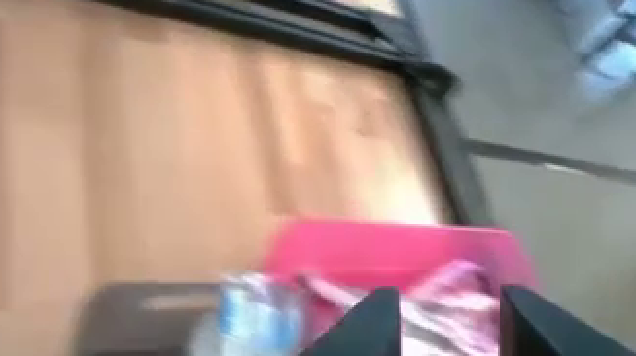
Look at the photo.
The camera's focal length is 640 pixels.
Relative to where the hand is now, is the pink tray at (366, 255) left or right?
left
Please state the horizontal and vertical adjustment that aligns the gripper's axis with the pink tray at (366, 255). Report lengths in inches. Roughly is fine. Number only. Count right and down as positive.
-2, 6
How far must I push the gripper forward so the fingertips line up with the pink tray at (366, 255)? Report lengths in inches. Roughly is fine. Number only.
15
